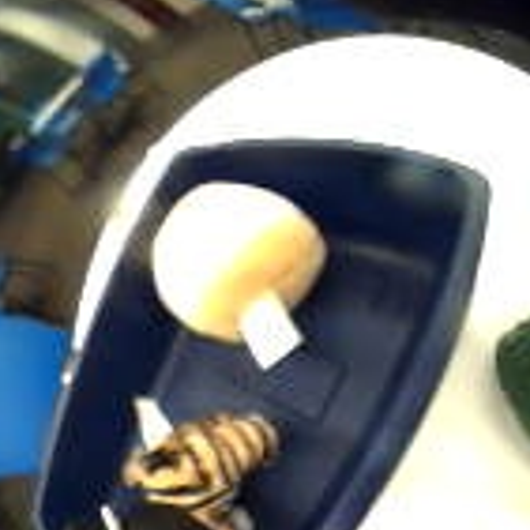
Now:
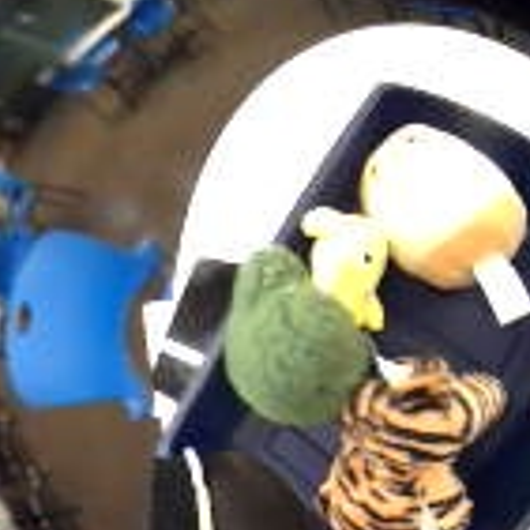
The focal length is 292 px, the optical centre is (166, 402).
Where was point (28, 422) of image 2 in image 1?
[7, 490]
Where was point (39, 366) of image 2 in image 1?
out of view
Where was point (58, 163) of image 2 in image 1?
[28, 236]
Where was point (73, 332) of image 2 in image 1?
[15, 405]
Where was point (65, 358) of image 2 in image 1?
[10, 429]
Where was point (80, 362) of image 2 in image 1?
[22, 432]
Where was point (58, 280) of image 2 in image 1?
[3, 358]
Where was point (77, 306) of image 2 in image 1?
[18, 381]
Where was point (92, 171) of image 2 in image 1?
[57, 243]
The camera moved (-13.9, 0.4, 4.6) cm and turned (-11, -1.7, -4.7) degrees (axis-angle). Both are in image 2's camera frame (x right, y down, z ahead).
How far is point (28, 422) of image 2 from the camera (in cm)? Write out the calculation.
In image 1: (7, 490)
Lens distortion: too large to triangulate
Estimated depth ≈ 211.6 cm
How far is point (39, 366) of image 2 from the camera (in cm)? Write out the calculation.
In image 1: out of view, so can't triangulate
Estimated depth ≈ 63.3 cm
